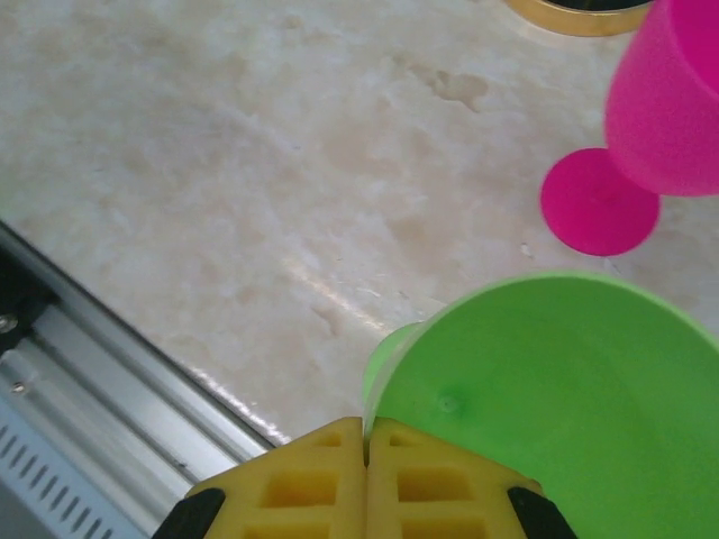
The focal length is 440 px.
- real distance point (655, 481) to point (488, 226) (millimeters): 207
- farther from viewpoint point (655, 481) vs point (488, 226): point (488, 226)
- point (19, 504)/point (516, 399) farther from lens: point (19, 504)
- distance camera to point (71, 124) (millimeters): 363
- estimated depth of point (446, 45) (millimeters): 331
